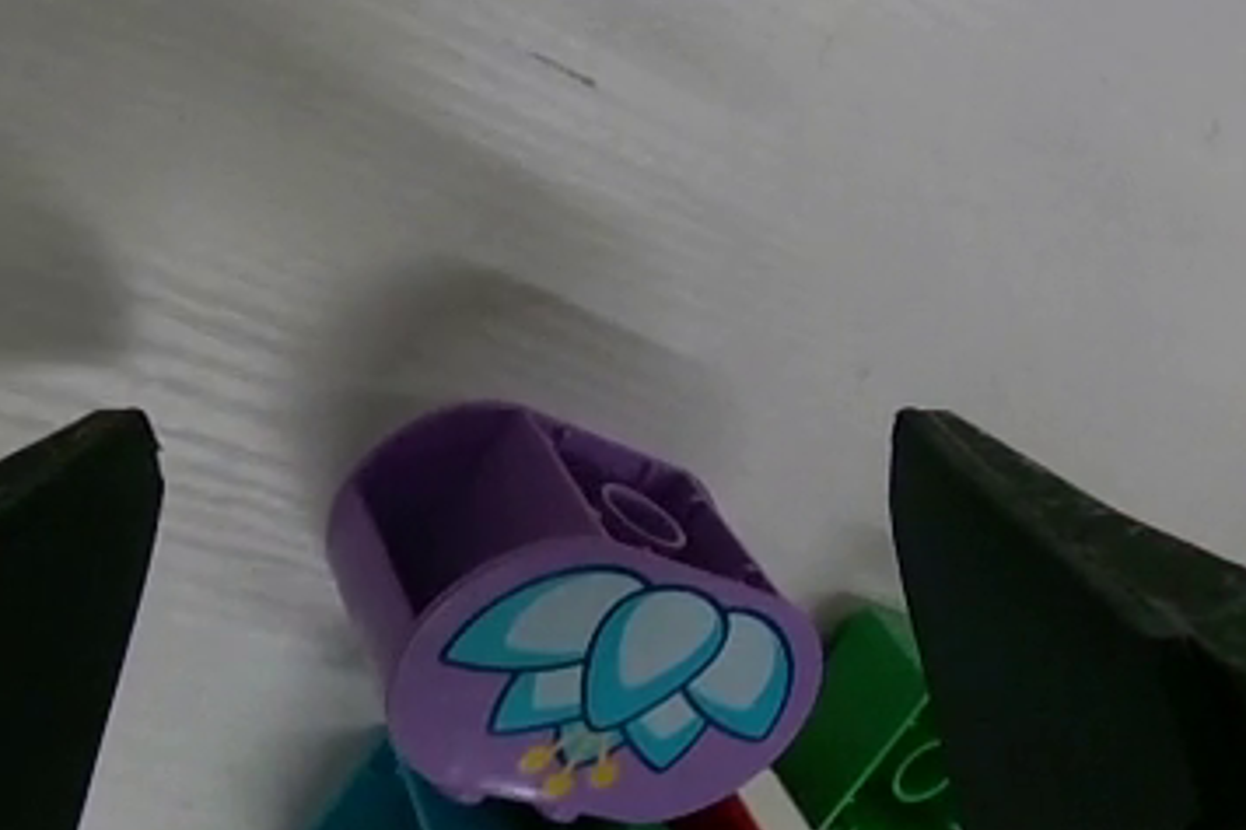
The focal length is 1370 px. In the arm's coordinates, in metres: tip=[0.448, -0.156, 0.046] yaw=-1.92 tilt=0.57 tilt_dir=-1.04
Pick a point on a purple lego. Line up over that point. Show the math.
Purple lego: pixel (575, 621)
Spot straight below the gripper: (435, 326)
Gap right in the image ~ 0.006 m
Gap up in the image ~ -0.026 m
Image right, in the arm's axes = (cos(yaw), sin(yaw)) = (cos(-1.92), sin(-1.92)) = (-0.342, -0.940)
Image up, in the arm's axes = (-sin(yaw), cos(yaw)) = (0.940, -0.342)
Move = gap right * image right + gap up * image up = 0.006 * (-0.342, -0.940) + (-0.026) * (0.940, -0.342) = (-0.026, 0.003) m
New position = tip + move = (0.448, -0.156) + (-0.026, 0.003) = (0.422, -0.153) m
Distance to move = sqrt((-0.026)**2 + 0.003**2) = 0.026 m
Lined up before moving (within 0.02 m)? 0.026 >= 0.02, so no
